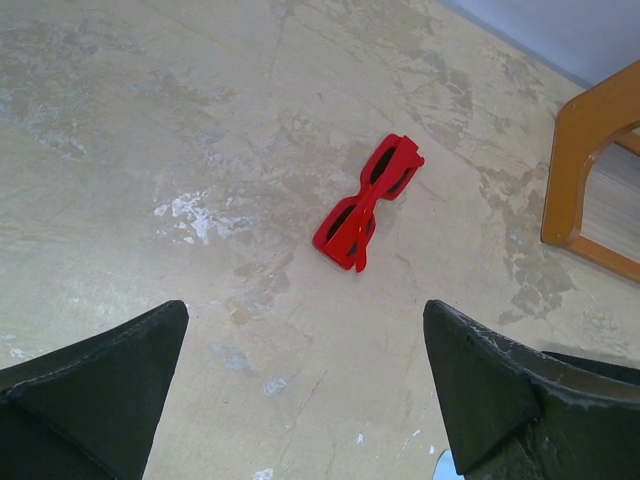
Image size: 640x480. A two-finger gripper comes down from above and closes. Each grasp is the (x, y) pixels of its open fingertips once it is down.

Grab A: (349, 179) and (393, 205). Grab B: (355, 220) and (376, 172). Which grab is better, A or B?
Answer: A

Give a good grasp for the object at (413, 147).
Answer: [[343, 177], [388, 214]]

